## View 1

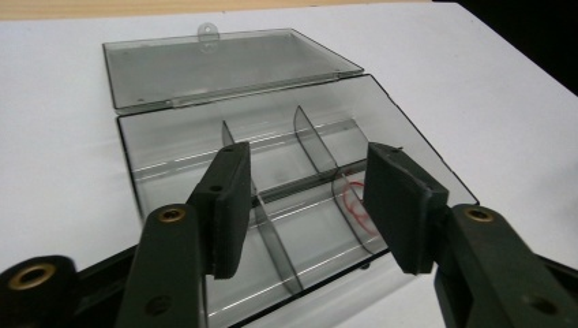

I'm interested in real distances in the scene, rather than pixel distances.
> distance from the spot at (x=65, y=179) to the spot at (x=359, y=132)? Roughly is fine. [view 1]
21 cm
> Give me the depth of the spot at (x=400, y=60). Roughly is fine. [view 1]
33 cm
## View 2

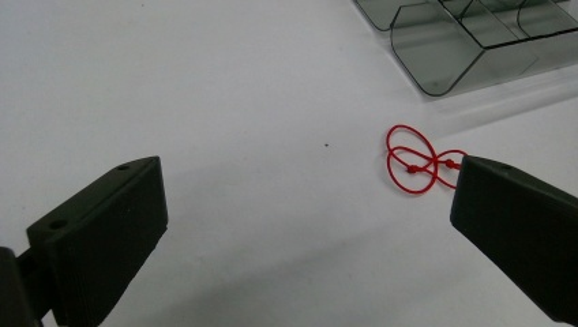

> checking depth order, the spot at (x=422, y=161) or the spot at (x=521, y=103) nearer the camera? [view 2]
the spot at (x=422, y=161)
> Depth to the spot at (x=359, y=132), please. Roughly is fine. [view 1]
25 cm
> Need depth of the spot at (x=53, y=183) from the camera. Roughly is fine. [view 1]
18 cm
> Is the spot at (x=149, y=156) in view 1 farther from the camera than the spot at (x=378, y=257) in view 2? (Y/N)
Y
